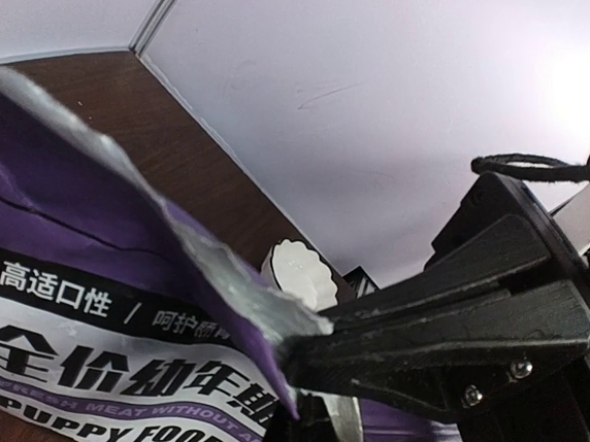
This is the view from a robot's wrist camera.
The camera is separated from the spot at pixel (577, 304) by seven centimetres.
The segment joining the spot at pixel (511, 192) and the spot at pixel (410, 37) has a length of fifty-four centimetres.
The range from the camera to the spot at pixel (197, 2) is sixty-one centimetres.
